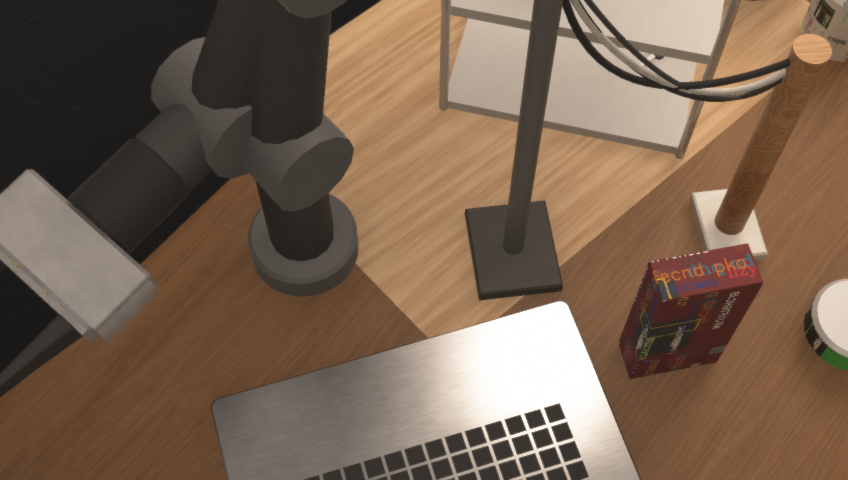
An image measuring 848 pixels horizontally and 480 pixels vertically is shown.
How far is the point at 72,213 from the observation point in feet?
2.865

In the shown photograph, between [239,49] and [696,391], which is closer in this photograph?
[239,49]

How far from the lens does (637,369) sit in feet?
3.359

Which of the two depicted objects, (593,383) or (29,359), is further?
(593,383)

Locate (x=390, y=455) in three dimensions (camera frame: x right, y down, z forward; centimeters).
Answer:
(-3.0, 19.3, 99.5)

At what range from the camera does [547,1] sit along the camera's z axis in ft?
2.521

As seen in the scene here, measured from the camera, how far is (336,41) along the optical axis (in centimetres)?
123.9

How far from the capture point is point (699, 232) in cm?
111.6

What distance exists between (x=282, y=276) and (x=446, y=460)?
0.765 ft

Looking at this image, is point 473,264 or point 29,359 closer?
point 29,359

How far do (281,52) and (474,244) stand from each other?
35.2cm

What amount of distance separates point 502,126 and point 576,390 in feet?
1.014

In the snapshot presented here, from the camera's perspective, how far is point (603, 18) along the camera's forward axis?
0.804 metres

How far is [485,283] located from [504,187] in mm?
122

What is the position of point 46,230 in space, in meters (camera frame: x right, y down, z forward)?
(-0.295, -0.007, 0.868)

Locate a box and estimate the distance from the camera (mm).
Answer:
[688,310], 925 mm

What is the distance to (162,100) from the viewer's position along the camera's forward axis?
91.7 cm

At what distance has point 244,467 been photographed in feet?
3.249
